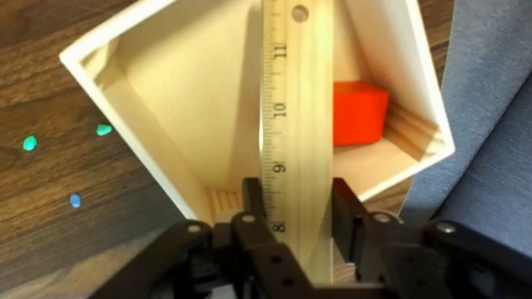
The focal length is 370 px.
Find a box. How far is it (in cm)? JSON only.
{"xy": [163, 66], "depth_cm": 20.2}
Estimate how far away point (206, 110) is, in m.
0.216
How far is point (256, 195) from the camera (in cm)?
14.8
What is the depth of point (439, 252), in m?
0.115
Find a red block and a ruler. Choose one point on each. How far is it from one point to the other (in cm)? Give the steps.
Red block: at (359, 98), depth ≈ 19.5 cm
Ruler: at (296, 0), depth ≈ 15.4 cm
Offset in the image plane ≈ 5.3 cm
Depth offset = 19.5 - 15.4 = 4.1 cm
Total distance = √(offset in the image plane² + depth offset²) = √(5.3² + 4.1²) = 6.7 cm
